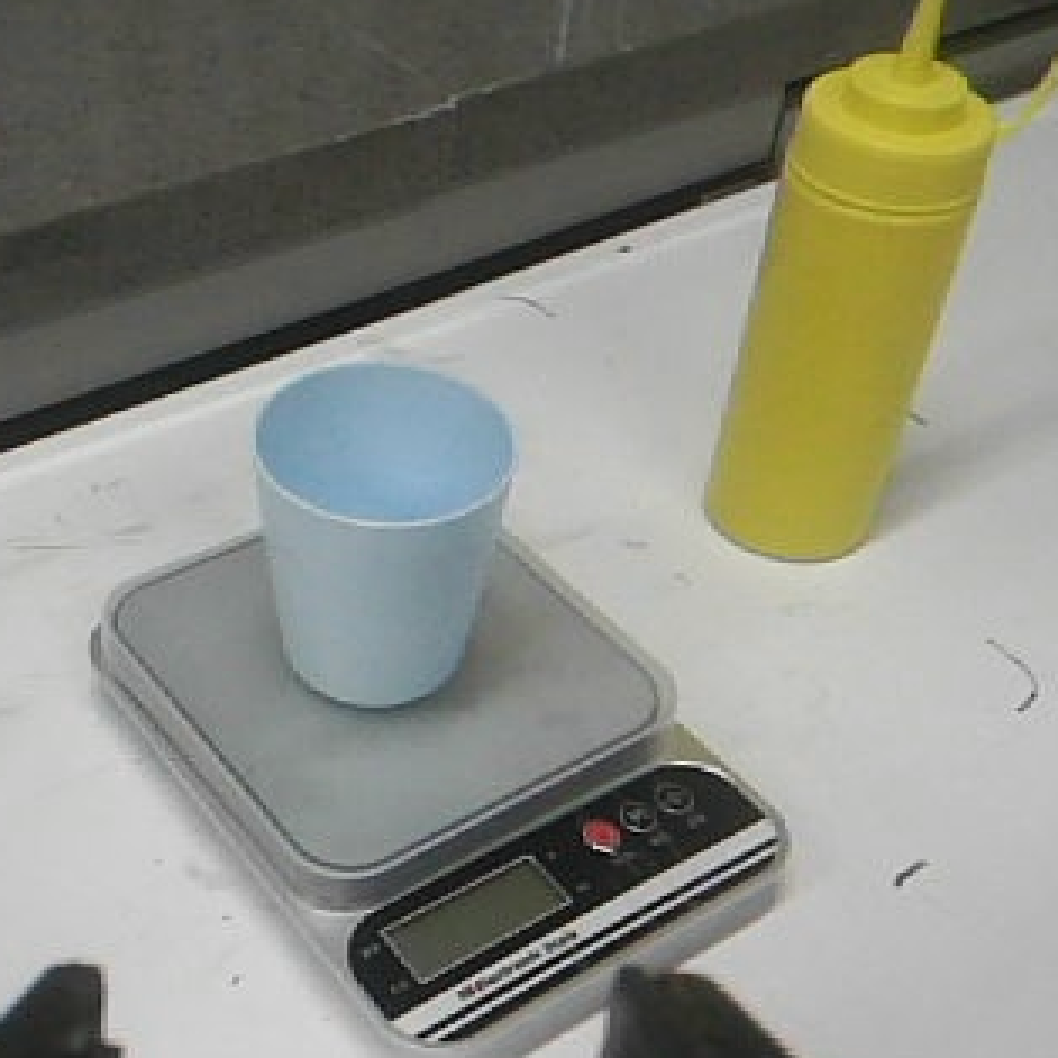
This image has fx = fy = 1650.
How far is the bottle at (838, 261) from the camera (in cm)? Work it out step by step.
Real span ~ 6.1 cm
Edges: (769, 239), (945, 296)
Apparent span = sqrt((945 - 769)**2 + (296 - 239)**2) = 185 px
Depth = focal length * real span / apparent span = 1650 * 6.1 / 185 = 54.4 cm
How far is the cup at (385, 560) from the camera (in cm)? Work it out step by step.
Real span ~ 10.1 cm
Edges: (385, 365), (385, 705)
Apparent span = 705 - 365 = 340 px
Depth = focal length * real span / apparent span = 1650 * 10.1 / 340 = 49.0 cm
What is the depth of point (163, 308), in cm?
65.8
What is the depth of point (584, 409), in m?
0.690
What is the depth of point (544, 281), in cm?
76.4
